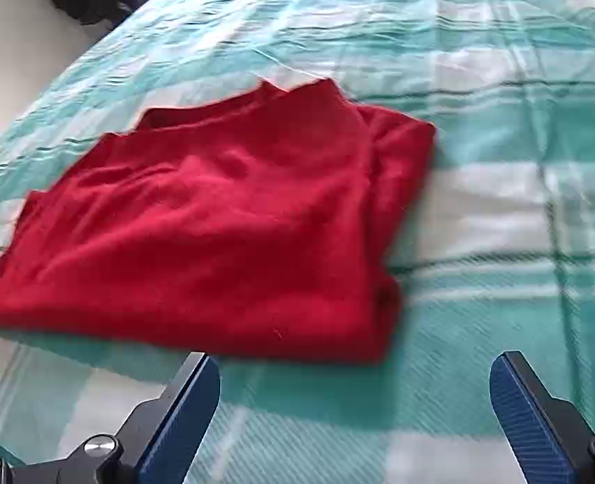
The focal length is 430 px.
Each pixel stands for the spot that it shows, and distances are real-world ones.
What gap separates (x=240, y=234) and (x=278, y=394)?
0.09m

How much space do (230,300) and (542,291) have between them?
147 mm

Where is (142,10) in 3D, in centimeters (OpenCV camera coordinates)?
(-44.3, -62.6, 100.8)

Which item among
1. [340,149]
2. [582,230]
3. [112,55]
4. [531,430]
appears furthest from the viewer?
[112,55]

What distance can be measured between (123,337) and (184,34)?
562 millimetres

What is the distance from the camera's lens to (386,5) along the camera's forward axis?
1.519 feet

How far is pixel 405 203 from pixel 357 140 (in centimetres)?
6.9

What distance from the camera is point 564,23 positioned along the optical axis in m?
0.33

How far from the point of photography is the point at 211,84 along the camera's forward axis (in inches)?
16.87

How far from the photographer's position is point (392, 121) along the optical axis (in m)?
0.28

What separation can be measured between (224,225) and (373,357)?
0.376ft

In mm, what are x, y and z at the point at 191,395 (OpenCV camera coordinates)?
(-26, 36, 96)

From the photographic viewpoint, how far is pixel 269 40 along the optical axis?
467mm

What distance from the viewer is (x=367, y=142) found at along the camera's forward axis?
0.27 meters

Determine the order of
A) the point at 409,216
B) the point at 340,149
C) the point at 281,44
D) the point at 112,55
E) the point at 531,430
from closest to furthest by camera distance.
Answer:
the point at 531,430 → the point at 409,216 → the point at 340,149 → the point at 281,44 → the point at 112,55

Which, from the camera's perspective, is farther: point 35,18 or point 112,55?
point 35,18

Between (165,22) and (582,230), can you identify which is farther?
(165,22)

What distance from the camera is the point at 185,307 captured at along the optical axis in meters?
0.21

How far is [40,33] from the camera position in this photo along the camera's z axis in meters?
1.90

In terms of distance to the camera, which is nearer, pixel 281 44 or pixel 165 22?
pixel 281 44

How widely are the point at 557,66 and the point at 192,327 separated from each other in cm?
32.5

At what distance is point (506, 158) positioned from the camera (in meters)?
0.23

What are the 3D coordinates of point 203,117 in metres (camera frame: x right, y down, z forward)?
(-0.086, -0.111, 0.372)
